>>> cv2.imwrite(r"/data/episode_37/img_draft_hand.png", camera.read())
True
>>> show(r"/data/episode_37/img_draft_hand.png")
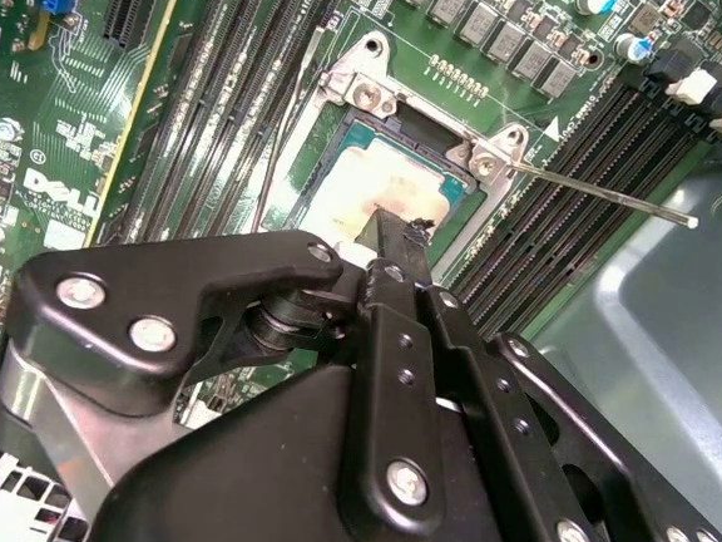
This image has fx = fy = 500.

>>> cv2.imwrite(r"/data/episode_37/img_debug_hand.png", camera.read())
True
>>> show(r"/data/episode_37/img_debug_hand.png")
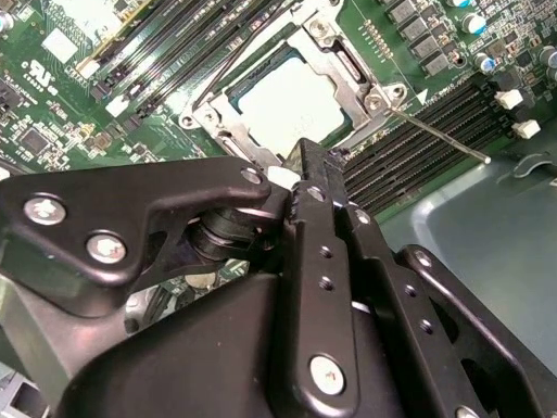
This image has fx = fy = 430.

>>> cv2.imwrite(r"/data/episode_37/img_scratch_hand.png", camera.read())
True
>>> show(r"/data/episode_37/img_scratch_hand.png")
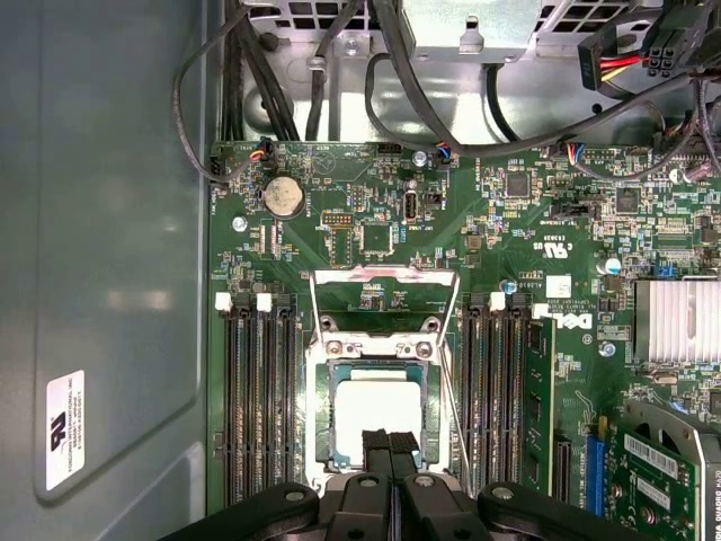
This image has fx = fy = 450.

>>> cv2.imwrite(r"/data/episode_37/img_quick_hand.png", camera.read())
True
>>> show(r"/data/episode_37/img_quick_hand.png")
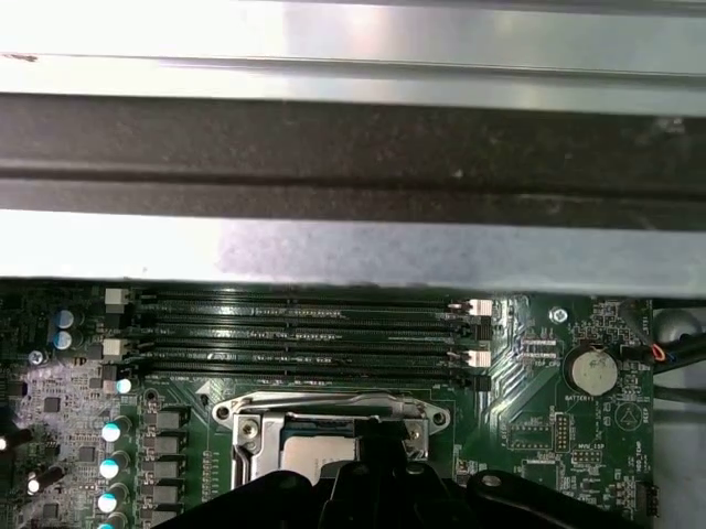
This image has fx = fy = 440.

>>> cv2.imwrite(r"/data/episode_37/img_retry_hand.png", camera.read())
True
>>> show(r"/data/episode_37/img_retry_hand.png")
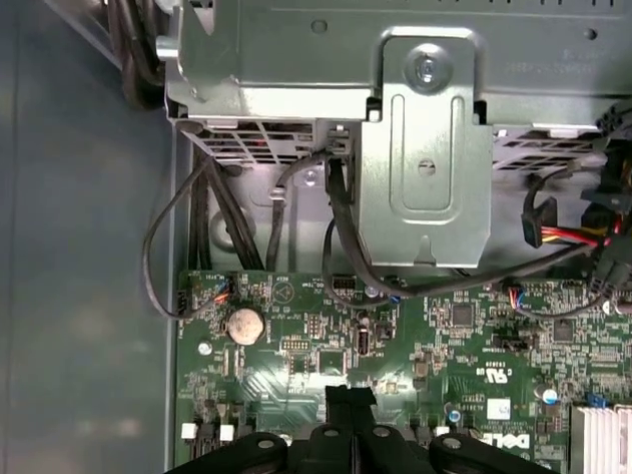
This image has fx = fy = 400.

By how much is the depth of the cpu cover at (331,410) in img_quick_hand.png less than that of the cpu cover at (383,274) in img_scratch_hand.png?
4.6 centimeters

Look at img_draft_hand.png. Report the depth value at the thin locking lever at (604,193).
12.5 centimeters

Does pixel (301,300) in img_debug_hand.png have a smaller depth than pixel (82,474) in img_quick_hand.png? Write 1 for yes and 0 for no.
1

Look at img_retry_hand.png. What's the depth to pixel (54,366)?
12.4 centimeters

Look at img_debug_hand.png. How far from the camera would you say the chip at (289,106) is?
21.1 centimeters

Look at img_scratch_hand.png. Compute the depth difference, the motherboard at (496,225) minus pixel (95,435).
9.3 centimeters

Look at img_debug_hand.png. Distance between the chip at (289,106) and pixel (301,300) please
14.8 centimeters

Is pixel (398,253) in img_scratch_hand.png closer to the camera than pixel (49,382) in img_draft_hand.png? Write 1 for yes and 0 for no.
0

